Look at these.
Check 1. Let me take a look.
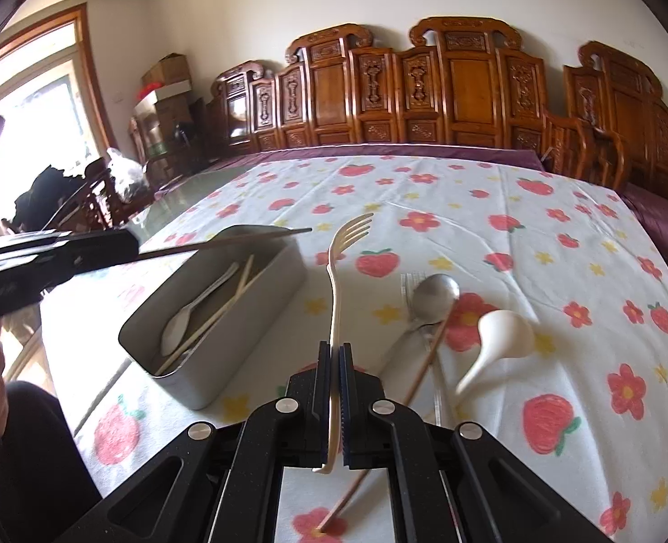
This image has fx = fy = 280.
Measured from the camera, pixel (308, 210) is 457 millimetres away.
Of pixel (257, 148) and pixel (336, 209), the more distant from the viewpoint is pixel (257, 148).
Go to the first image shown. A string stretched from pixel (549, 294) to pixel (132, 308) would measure 543 millimetres.
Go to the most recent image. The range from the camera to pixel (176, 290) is 284 millimetres.
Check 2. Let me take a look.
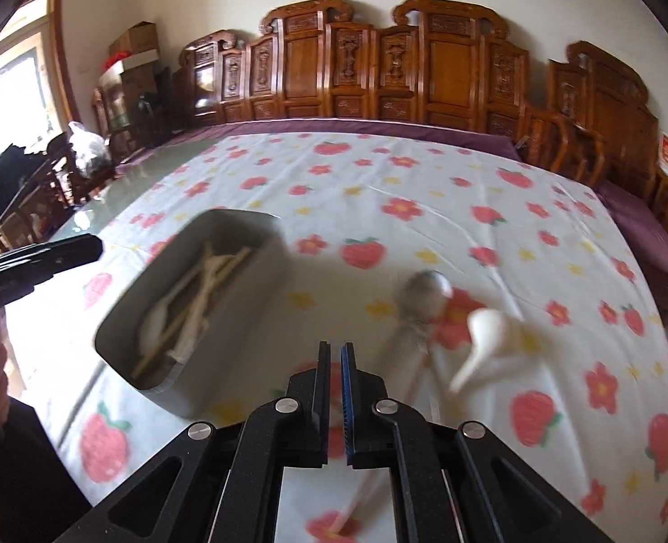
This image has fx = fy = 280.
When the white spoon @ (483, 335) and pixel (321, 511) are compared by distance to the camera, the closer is pixel (321, 511).
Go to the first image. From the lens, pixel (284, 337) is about 252 millimetres away.
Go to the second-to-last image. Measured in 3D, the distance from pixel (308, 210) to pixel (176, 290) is 254 millimetres.
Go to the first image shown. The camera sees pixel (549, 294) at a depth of 223 millimetres.
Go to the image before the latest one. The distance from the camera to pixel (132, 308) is 340 millimetres.
